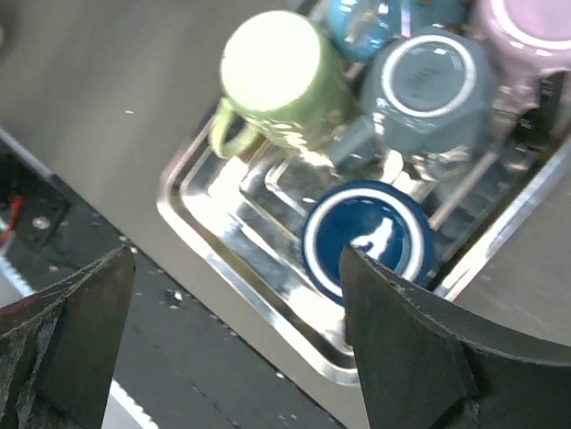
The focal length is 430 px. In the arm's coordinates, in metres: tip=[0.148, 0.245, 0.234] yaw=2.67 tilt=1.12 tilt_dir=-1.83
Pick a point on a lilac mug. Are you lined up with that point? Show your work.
Lilac mug: at (536, 10)
Going straight down, the gripper lands at: (325, 271)
Error right in the image ≈ 0.130 m
Error up in the image ≈ 0.146 m
Image right, in the arm's axes = (cos(yaw), sin(yaw)) = (cos(2.67), sin(2.67)) = (-0.891, 0.454)
Image up, in the arm's axes = (-sin(yaw), cos(yaw)) = (-0.454, -0.891)
Move = error right * image right + error up * image up = 0.130 * (-0.891, 0.454) + 0.146 * (-0.454, -0.891) = (-0.182, -0.071) m
Target = tip + move = (0.148, 0.245) + (-0.182, -0.071) = (-0.034, 0.174) m
Distance to move = sqrt((-0.182)^2 + (-0.071)^2) = 0.195 m
Lined up (within 0.02 m)? 0.195 >= 0.02, so no
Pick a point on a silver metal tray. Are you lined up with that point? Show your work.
Silver metal tray: at (239, 210)
Going straight down, the gripper lands at: (325, 271)
Error right in the image ≈ -0.097 m
Error up in the image ≈ 0.060 m
Image right, in the arm's axes = (cos(yaw), sin(yaw)) = (cos(2.67), sin(2.67)) = (-0.891, 0.454)
Image up, in the arm's axes = (-sin(yaw), cos(yaw)) = (-0.454, -0.891)
Move = error right * image right + error up * image up = -0.097 * (-0.891, 0.454) + 0.060 * (-0.454, -0.891) = (0.059, -0.097) m
Target = tip + move = (0.148, 0.245) + (0.059, -0.097) = (0.207, 0.148) m
Distance to move = sqrt(0.059^2 + (-0.097)^2) = 0.114 m
Lined up (within 0.02 m)? 0.114 >= 0.02, so no
